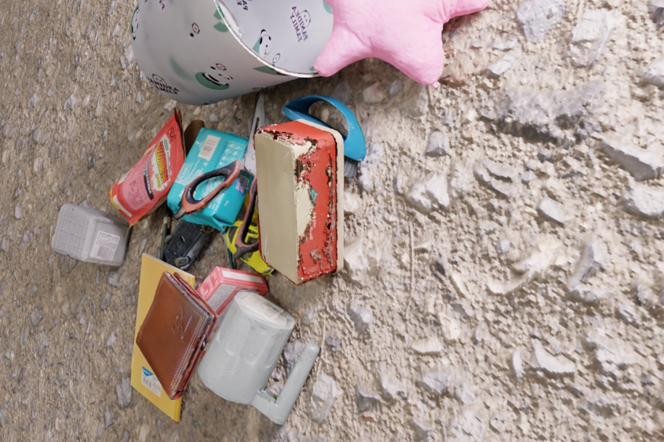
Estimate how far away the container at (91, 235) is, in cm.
120.4
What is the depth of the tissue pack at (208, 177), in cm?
93.7
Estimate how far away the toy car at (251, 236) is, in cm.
89.4
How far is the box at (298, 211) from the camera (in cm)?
76.3
